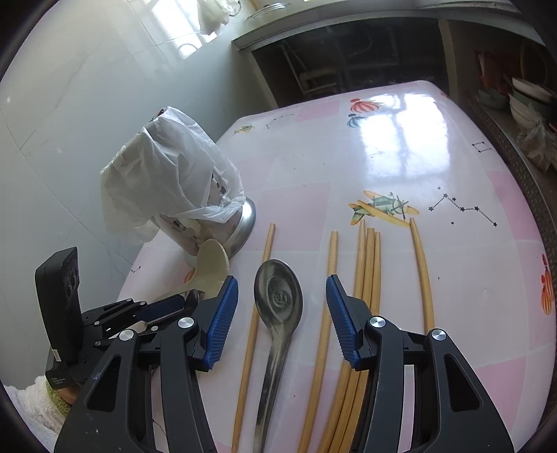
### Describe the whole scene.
A table with a pink and white patterned surface holds several wooden chopsticks, a black spoon with holes and a light-coloured spoon. A white plastic bag covers a shiny metal container at the upper left, and bowls sit on a shelf at the right. Black and blue gripper fingers reach in from the bottom, and another black and blue gripper is at the left.

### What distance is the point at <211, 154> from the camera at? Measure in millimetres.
195mm

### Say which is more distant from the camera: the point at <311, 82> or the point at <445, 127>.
the point at <311, 82>

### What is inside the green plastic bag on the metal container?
The bag is white, not green, and its contents can't be seen.

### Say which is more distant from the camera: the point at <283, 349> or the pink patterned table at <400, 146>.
the pink patterned table at <400, 146>

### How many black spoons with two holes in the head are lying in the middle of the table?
One

